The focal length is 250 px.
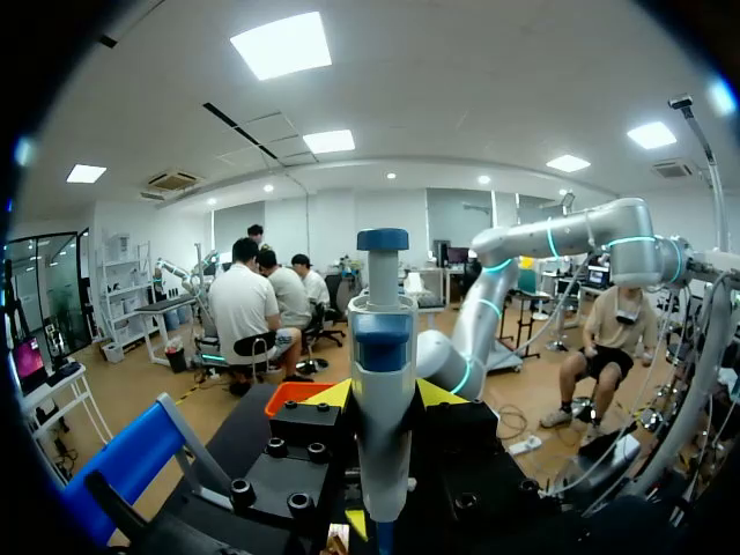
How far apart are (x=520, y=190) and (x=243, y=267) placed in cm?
571.7

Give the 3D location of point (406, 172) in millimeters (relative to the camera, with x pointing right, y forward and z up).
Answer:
(431, 4004, 2071)

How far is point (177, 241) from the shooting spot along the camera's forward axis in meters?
3.923

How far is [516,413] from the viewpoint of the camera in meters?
1.472

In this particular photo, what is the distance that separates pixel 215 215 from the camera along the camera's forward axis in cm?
492.0

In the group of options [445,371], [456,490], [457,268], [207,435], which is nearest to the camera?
[456,490]

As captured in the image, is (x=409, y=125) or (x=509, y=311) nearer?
(x=409, y=125)

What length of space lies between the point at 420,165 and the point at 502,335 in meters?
2.901

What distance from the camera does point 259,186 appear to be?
152.60 inches

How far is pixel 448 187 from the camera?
5031mm

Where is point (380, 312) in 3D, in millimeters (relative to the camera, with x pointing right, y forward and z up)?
(0, 83, -8)

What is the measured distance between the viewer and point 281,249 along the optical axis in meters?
5.208

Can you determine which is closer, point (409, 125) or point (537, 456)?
point (537, 456)

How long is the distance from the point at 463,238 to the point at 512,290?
3272 millimetres

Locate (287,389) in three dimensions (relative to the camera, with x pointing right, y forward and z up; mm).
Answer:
(-262, 605, -276)

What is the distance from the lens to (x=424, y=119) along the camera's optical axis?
222.4 cm

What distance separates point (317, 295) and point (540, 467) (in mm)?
2669

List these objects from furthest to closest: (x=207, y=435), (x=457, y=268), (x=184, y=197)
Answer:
(x=457, y=268), (x=184, y=197), (x=207, y=435)

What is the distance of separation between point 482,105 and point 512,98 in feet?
1.119

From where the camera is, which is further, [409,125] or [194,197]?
[194,197]

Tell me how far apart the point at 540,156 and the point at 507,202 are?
2.479 m

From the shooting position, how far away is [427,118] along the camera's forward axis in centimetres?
219.8

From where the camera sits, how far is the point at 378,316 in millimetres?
82
